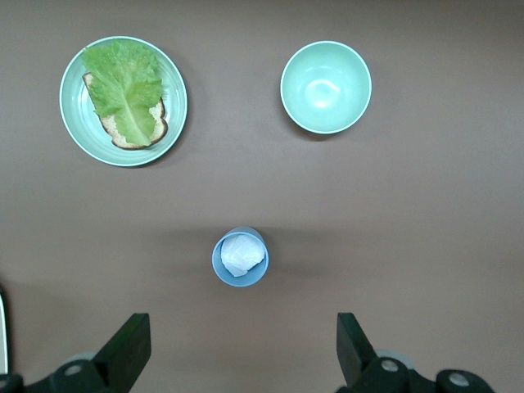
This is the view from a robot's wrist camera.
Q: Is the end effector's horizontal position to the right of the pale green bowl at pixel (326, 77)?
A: no
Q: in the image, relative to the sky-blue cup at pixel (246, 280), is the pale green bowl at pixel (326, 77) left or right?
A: right
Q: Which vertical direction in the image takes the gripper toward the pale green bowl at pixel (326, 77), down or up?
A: up
